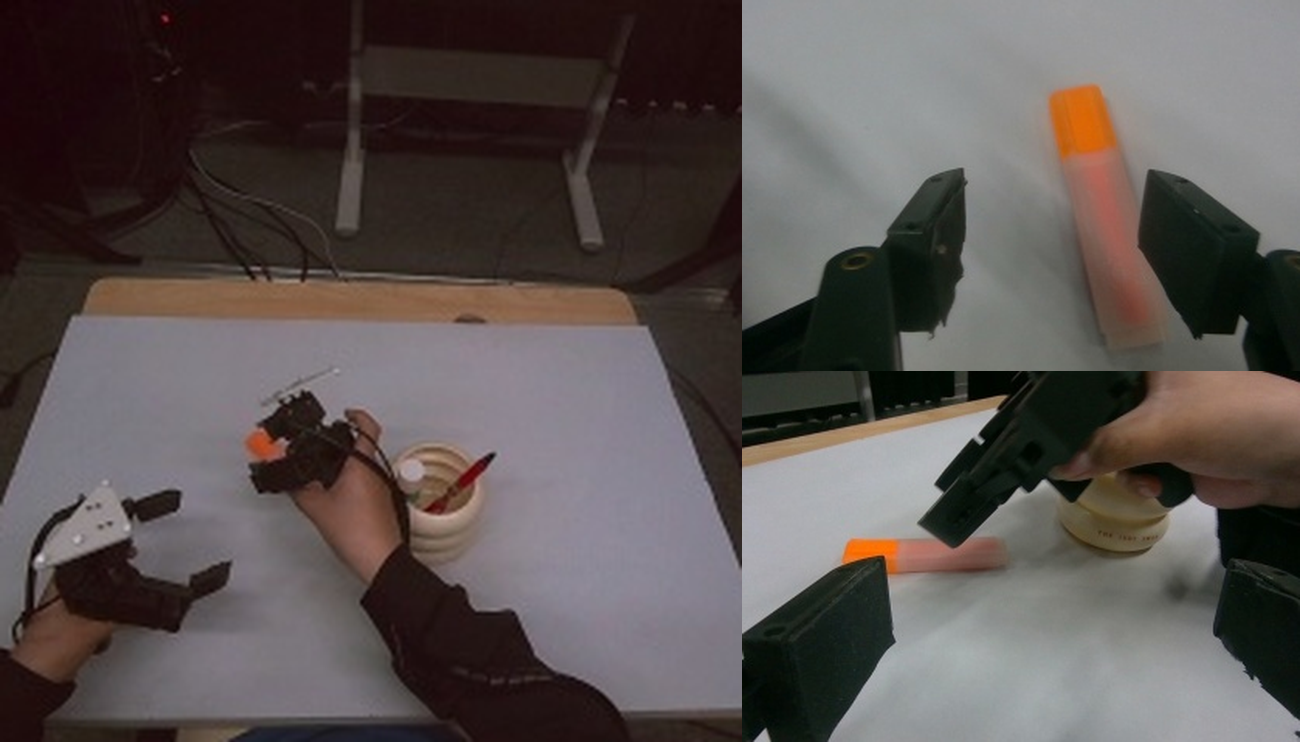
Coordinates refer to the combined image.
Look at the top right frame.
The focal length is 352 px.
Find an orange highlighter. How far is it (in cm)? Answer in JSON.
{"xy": [1100, 226], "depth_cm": 14.5}
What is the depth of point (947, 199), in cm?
8.5
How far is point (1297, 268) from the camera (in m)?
0.064
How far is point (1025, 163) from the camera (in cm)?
17.2
